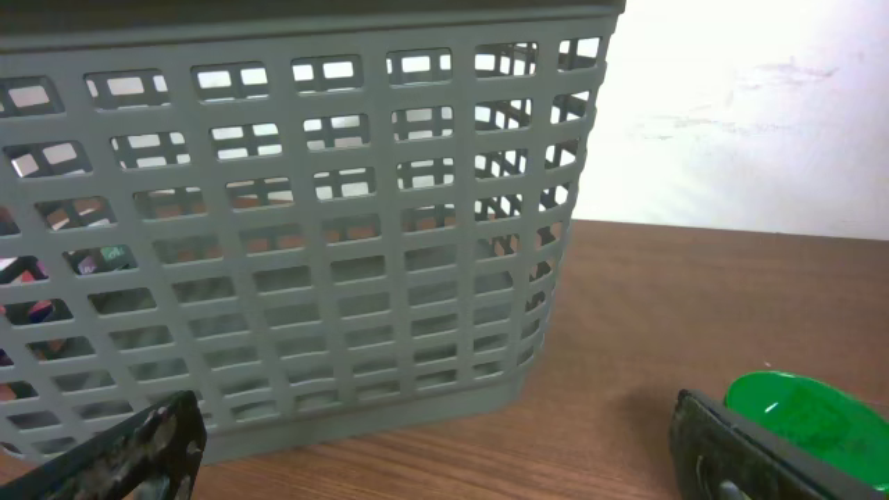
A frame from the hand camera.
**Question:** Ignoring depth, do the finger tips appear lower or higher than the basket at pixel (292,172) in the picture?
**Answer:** lower

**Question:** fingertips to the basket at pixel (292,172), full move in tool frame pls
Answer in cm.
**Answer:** left 6.2 centimeters, up 2.2 centimeters and forward 11.1 centimeters

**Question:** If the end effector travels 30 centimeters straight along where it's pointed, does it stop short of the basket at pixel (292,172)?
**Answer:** nope

